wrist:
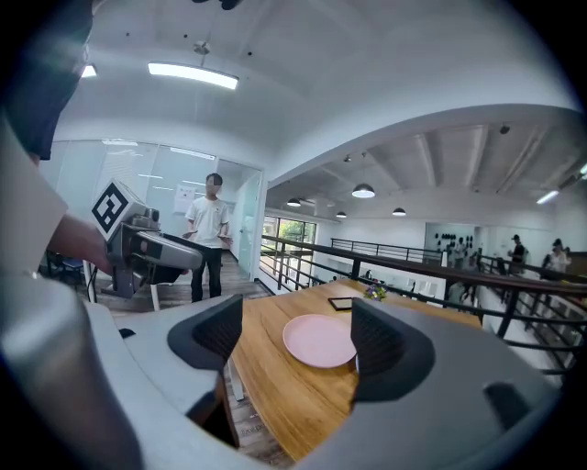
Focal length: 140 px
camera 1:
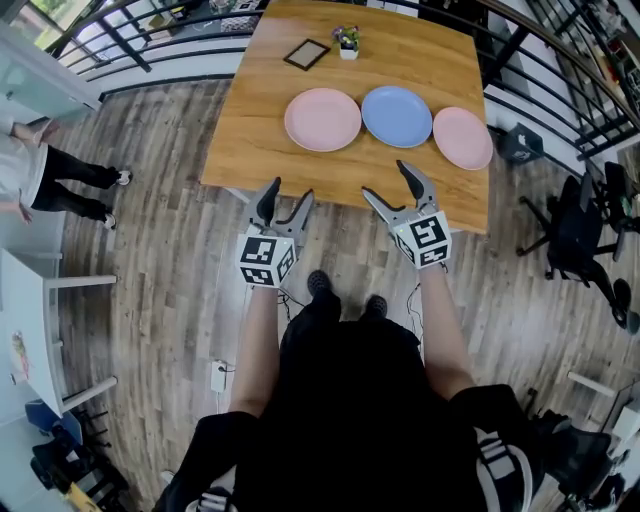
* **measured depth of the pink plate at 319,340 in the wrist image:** 0.40 m.
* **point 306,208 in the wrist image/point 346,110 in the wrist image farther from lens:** Point 306,208 in the wrist image.
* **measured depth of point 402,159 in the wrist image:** 3.03 m.
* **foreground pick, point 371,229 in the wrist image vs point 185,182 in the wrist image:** Point 185,182 in the wrist image.
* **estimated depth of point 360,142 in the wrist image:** 1.22 m.
